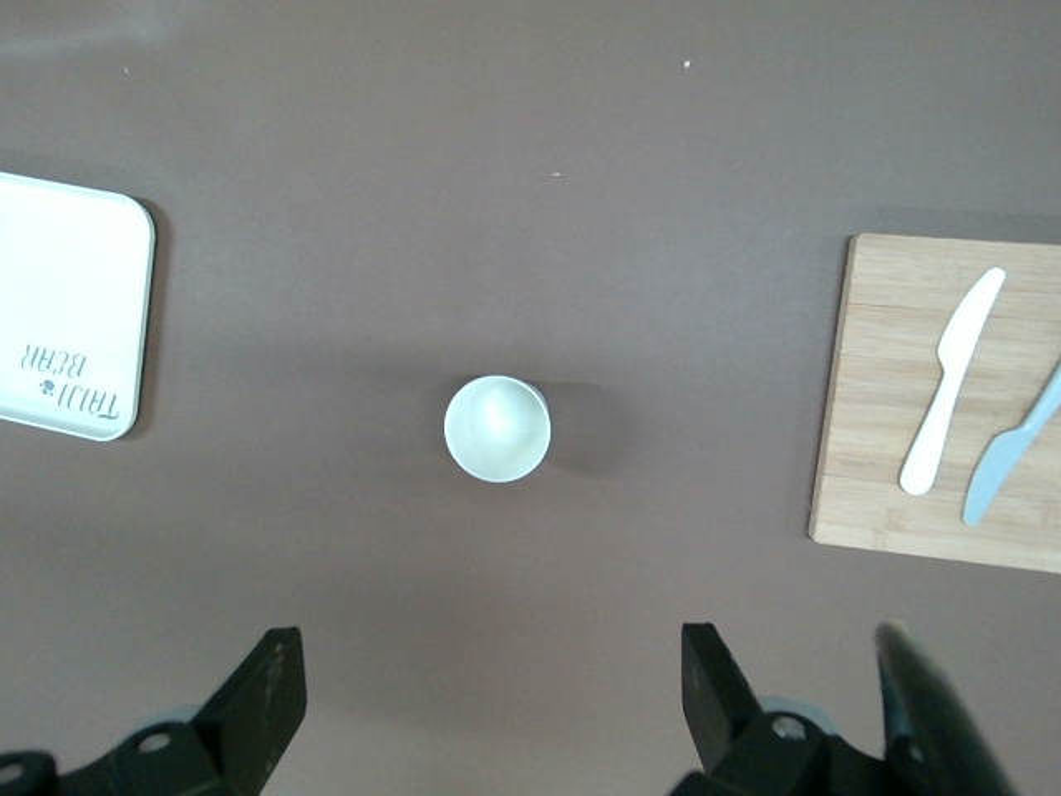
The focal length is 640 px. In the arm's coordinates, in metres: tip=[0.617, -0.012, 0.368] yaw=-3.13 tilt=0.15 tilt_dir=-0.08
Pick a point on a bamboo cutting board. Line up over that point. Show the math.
Bamboo cutting board: at (904, 289)
Going straight down, the gripper lands at: (586, 427)
Gap right in the image ≈ 0.236 m
Gap up in the image ≈ 0.106 m
Image right, in the arm's axes = (cos(yaw), sin(yaw)) = (cos(-3.13), sin(-3.13)) = (-1.000, -0.012)
Image up, in the arm's axes = (-sin(yaw), cos(yaw)) = (0.012, -1.000)
Move = gap right * image right + gap up * image up = 0.236 * (-1.000, -0.012) + 0.106 * (0.012, -1.000) = (-0.235, -0.109) m
Target = tip + move = (0.617, -0.012) + (-0.235, -0.109) = (0.382, -0.121) m
Length of the move = sqrt((-0.235)^2 + (-0.109)^2) = 0.259 m
Lined up before the move (within 0.02 m)? 0.259 >= 0.02, so no
